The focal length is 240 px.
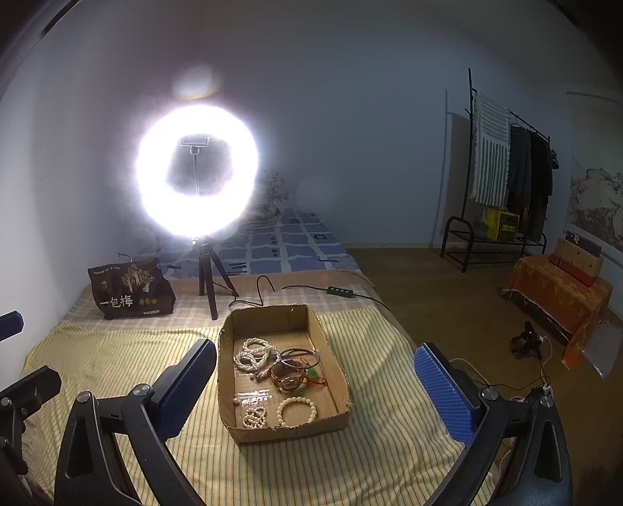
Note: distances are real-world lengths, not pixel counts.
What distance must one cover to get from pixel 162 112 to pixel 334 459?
178.9 centimetres

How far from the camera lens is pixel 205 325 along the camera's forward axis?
50.3cm

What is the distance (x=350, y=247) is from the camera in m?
2.00

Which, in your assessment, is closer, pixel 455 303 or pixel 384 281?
pixel 455 303

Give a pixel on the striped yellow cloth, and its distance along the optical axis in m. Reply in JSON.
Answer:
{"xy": [116, 357], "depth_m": 0.358}

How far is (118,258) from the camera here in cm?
79.6

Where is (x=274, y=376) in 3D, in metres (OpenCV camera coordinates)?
(-0.063, 0.173, 0.358)

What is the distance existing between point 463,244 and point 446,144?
102.4 centimetres

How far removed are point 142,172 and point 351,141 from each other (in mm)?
1592

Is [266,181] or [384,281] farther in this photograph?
[384,281]

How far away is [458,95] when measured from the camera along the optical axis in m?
1.49

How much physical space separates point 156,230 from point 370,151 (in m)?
1.61

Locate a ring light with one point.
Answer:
(197, 171)

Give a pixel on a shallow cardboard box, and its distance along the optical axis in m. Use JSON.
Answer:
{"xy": [342, 393], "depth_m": 0.313}

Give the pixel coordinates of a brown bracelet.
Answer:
(290, 379)

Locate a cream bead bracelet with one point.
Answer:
(298, 412)

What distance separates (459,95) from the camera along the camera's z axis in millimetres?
1493

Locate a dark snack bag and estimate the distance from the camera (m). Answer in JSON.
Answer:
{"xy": [130, 290], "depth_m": 0.477}

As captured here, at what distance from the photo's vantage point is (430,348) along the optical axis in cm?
9.7

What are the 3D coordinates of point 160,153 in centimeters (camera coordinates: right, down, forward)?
(-32.5, -24.8, 39.0)

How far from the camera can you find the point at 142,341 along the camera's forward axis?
41.7 centimetres

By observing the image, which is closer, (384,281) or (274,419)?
(274,419)

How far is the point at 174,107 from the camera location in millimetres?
1175
